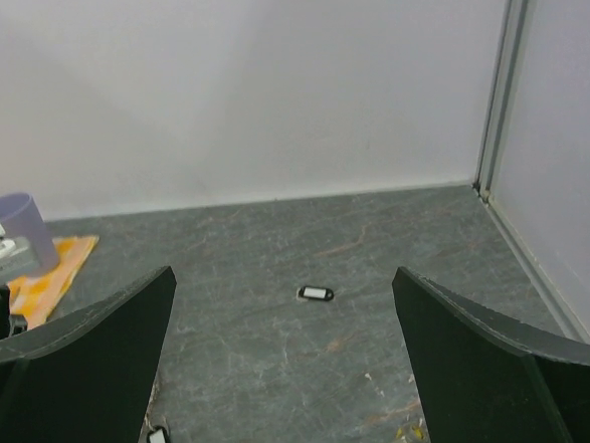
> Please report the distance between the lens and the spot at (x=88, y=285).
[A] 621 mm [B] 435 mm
A
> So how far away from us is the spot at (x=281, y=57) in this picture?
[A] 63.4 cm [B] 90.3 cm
A
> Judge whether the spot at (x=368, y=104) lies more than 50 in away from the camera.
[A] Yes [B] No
B
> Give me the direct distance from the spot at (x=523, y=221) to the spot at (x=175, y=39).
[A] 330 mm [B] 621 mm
B
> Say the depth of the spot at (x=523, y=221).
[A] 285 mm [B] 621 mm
B
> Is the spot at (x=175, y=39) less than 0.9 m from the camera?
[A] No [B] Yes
B
